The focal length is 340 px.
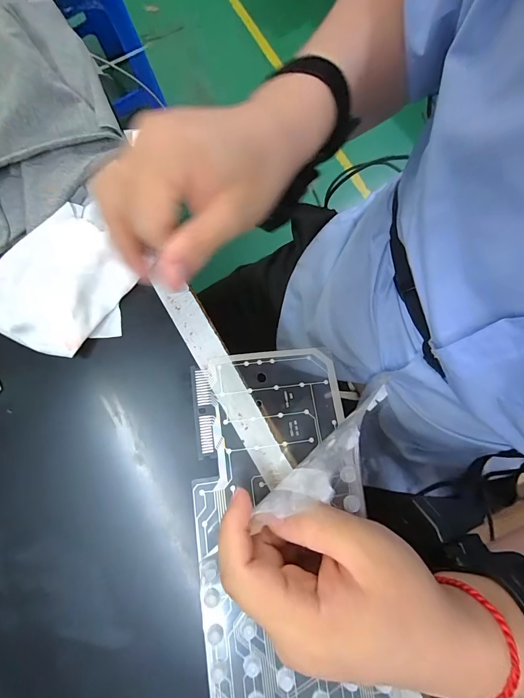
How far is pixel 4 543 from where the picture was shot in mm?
221

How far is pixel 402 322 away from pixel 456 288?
0.309 feet

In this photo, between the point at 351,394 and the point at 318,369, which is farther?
the point at 351,394

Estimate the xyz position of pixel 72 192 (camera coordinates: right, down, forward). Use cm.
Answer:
(-14.6, -12.0, 24.6)

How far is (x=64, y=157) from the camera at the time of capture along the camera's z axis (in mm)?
247

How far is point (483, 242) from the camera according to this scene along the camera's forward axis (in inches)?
8.16

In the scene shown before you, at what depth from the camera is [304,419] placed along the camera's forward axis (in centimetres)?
24.2

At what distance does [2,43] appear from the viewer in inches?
9.29

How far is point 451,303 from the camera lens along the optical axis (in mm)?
239

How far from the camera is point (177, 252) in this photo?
168 mm

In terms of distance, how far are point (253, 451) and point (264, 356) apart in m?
0.07

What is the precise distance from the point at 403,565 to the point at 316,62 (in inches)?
11.47

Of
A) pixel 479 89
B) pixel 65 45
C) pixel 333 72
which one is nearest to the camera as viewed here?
pixel 479 89

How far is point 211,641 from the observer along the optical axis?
211 millimetres

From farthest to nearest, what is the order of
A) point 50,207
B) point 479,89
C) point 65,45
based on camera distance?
point 65,45
point 50,207
point 479,89

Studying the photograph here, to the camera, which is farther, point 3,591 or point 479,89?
point 3,591

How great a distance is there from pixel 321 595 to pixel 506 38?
0.28 m

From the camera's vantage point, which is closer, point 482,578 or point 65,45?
point 482,578

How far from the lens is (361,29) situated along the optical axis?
0.23 meters

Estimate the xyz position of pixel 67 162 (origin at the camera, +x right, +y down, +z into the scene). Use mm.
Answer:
(-151, -145, 247)

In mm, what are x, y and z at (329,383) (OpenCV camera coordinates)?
(48, 24, 253)

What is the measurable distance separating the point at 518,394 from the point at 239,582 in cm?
22.1

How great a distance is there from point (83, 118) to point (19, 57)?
60 millimetres
